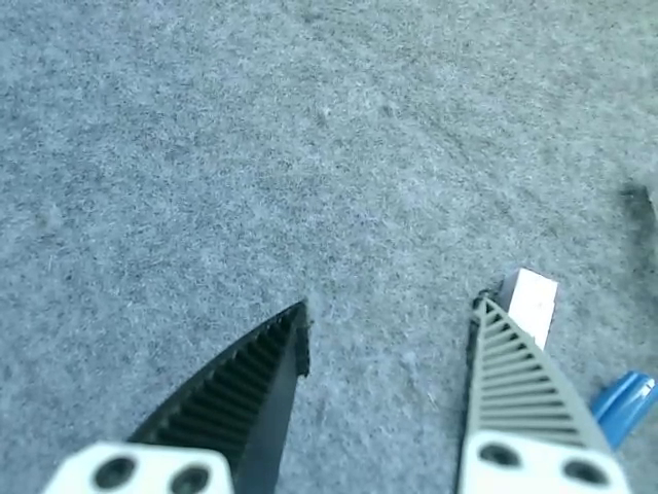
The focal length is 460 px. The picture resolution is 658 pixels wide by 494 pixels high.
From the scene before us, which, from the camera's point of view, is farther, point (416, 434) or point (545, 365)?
point (416, 434)

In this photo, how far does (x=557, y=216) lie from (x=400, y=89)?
0.092 m

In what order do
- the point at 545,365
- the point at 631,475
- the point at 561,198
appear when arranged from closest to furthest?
the point at 545,365
the point at 631,475
the point at 561,198

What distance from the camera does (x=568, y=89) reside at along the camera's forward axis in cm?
22.8

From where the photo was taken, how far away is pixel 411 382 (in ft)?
0.574

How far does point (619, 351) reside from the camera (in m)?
0.184

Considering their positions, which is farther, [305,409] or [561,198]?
[561,198]

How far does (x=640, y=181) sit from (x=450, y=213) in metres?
0.091

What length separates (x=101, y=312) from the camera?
0.178 meters

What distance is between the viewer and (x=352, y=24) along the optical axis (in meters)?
0.235

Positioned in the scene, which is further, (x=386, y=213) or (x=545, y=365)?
(x=386, y=213)

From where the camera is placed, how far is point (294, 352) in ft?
0.403

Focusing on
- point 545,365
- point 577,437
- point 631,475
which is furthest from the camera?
point 631,475

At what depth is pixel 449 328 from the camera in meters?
0.183

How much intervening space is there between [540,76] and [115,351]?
228 millimetres

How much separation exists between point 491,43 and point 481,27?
11mm

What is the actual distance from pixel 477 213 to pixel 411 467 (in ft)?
0.346

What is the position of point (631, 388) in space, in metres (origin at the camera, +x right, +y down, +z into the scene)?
(0.111, 0.051, 0.170)

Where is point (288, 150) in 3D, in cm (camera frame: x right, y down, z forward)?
(-1.7, -4.3, 20.7)

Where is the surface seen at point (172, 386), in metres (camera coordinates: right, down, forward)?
(-0.056, 0.050, 0.170)

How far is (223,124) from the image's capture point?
0.210 metres

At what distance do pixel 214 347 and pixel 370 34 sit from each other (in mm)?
168

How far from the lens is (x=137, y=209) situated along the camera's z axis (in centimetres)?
19.3
